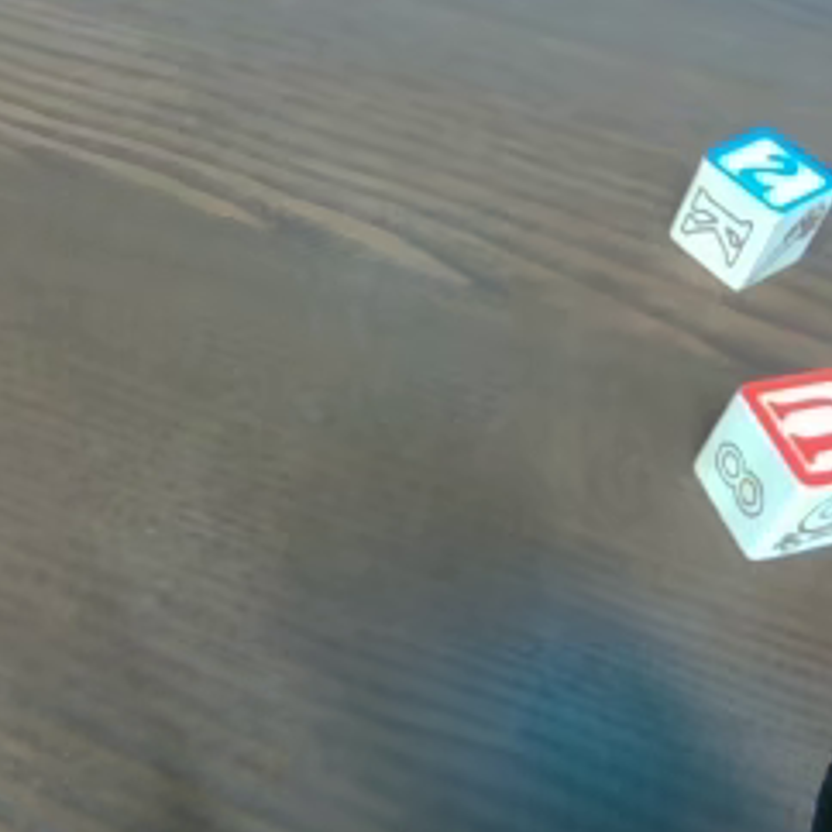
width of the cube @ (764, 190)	40 millimeters
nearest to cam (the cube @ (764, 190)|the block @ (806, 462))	The block
